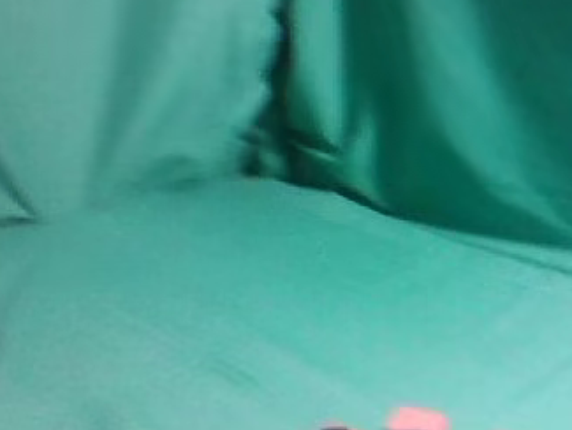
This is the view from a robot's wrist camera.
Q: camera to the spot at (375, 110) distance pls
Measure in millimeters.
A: about 1007 millimeters
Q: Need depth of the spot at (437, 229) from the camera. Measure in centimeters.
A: about 94.9 centimeters
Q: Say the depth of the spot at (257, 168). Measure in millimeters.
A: about 1137 millimeters
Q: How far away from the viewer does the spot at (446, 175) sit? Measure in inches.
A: about 37.1 inches
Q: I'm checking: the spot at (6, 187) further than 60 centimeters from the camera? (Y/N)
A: Y
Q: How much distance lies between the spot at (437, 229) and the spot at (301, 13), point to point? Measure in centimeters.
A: about 30.4 centimeters
